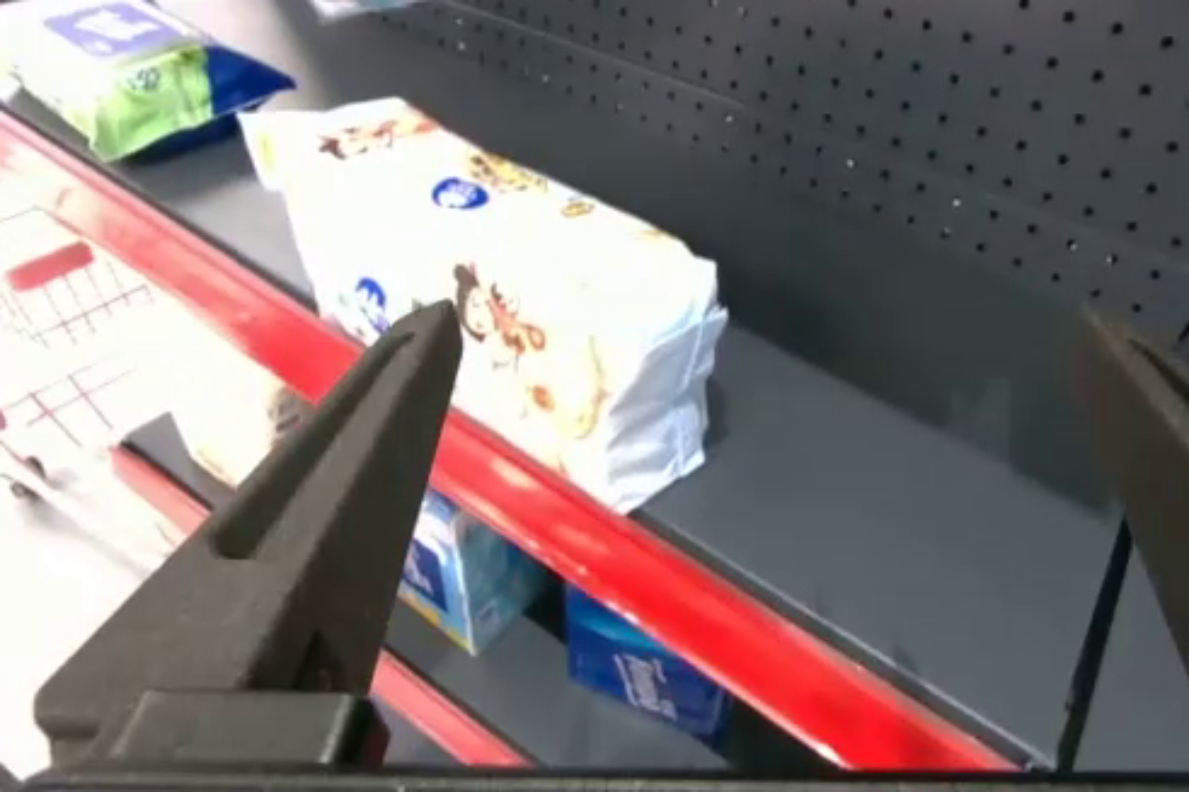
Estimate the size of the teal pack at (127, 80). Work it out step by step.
Real size: about 14.8 cm
Endpoints: (29, 27), (222, 132)
Size in the image = sqrt((222 - 29)^2 + (132 - 27)^2) = 220 px
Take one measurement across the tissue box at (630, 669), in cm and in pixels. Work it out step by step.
Real size: about 15.0 cm
Endpoints: (567, 627), (718, 728)
Size in the image = sqrt((718 - 567)^2 + (728 - 627)^2) = 182 px
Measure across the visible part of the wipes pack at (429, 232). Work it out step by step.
Real size: about 26.3 cm
Endpoints: (248, 114), (706, 414)
Size in the image = sqrt((706 - 248)^2 + (414 - 114)^2) = 548 px
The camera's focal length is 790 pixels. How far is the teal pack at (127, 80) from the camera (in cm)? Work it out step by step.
Depth = focal length * real size / size in the image = 790 * 14.8 / 220 = 53.1 cm
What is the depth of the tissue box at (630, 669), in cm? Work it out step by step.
Depth = focal length * real size / size in the image = 790 * 15.0 / 182 = 65.1 cm
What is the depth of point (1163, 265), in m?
0.453
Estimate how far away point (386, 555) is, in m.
0.094
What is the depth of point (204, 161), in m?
0.531
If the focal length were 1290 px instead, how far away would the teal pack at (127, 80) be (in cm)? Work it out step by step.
Depth = focal length * real size / size in the image = 1290 * 14.8 / 220 = 86.8 cm
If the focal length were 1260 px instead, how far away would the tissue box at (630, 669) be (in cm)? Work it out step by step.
Depth = focal length * real size / size in the image = 1260 * 15.0 / 182 = 103.8 cm
